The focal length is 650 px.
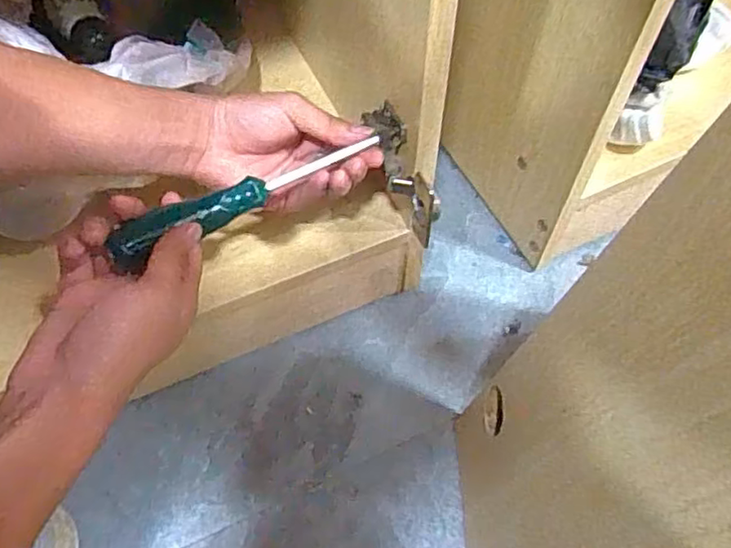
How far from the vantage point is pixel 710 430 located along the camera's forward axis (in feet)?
0.77

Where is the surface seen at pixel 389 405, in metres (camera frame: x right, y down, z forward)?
(0.020, 0.108, 0.535)

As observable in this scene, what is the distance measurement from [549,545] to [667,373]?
0.14 metres

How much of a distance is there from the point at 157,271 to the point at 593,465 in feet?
0.79

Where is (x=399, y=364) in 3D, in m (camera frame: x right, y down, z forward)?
(0.029, 0.077, 0.553)

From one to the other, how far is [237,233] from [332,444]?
18.3 centimetres

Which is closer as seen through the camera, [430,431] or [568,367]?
[568,367]

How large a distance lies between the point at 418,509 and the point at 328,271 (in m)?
0.19

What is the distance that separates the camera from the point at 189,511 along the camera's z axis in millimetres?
490

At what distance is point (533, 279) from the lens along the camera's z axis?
0.60 m

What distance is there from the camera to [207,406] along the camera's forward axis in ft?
1.73

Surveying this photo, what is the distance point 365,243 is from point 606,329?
8.80 inches

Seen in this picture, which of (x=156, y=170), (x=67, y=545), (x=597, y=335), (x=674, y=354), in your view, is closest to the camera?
(x=674, y=354)

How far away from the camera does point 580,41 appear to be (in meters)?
0.42

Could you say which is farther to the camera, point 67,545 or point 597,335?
point 67,545

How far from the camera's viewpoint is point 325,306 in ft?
1.80

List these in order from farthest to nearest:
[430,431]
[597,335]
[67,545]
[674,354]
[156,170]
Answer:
[430,431] > [67,545] > [156,170] > [597,335] > [674,354]

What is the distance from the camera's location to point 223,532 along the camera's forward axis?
48.4 centimetres

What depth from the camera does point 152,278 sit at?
0.34m

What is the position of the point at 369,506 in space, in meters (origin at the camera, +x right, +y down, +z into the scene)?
(0.003, 0.177, 0.495)

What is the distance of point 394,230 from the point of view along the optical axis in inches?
19.77

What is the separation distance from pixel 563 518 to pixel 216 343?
0.29 metres
